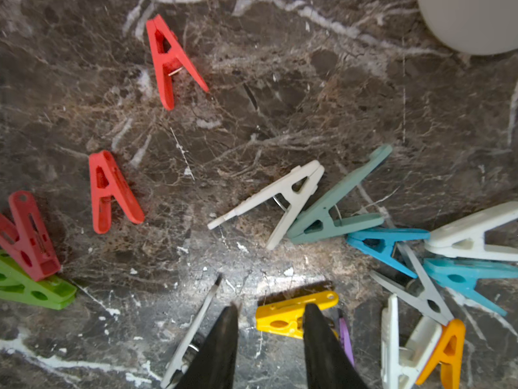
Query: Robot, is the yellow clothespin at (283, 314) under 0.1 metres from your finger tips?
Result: Yes
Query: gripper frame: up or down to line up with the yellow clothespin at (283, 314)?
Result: Down
